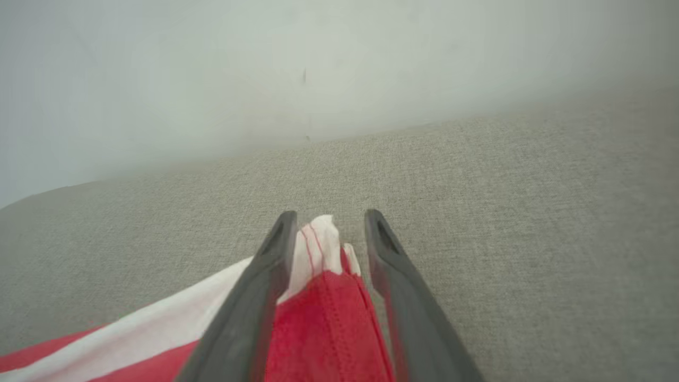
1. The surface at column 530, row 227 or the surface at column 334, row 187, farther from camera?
The surface at column 334, row 187.
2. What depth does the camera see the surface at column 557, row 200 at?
About 135 mm.
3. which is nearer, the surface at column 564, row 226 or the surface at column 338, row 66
The surface at column 564, row 226.
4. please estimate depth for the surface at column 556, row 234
About 123 mm.
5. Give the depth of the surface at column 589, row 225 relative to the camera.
About 121 mm.
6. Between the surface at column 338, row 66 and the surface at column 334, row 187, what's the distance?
About 197 mm.
